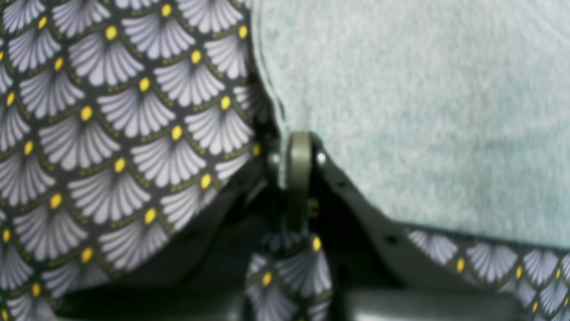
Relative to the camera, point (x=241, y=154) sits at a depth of 11.4 cm.
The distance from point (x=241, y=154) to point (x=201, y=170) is 1.9 cm.
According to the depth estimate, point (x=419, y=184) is 13.0 cm from the camera.
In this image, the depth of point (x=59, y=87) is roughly 10.4 cm.
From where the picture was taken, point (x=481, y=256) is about 13.1 cm away.
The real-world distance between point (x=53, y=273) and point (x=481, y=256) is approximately 20.4 cm.
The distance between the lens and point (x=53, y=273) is 9.7 cm.
